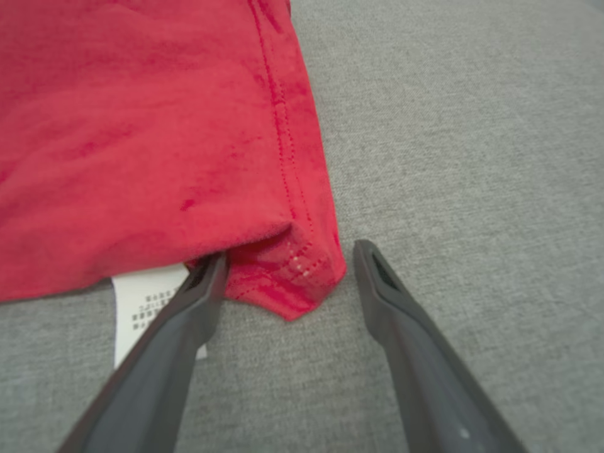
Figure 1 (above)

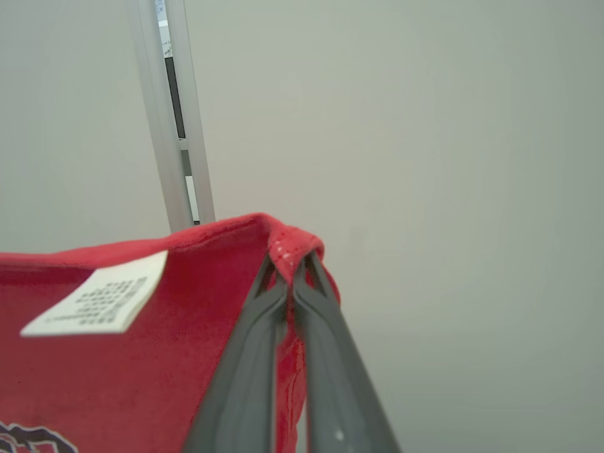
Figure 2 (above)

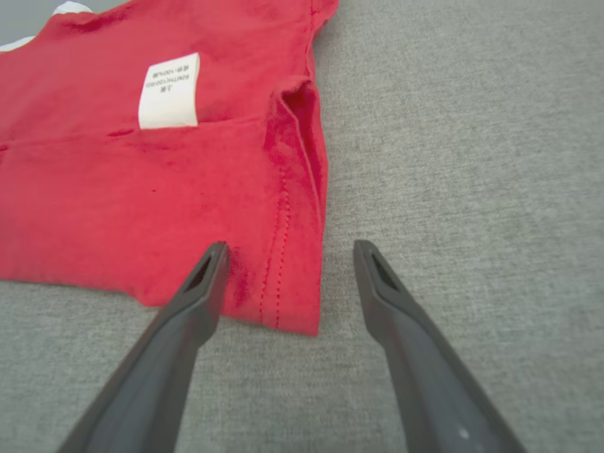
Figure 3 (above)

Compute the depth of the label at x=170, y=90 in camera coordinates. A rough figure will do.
about 0.13 meters
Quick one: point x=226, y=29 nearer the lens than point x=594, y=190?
nope
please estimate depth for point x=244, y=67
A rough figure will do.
about 0.17 meters
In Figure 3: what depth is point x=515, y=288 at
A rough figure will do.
about 0.10 meters
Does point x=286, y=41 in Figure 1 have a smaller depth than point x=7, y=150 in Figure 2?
yep
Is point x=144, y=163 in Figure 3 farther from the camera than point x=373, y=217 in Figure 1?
yep
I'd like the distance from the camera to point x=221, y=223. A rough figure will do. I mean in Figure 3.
about 0.12 meters
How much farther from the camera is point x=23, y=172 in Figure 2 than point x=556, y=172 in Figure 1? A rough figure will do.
0.39 meters
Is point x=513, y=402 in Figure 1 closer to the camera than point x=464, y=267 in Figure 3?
yep
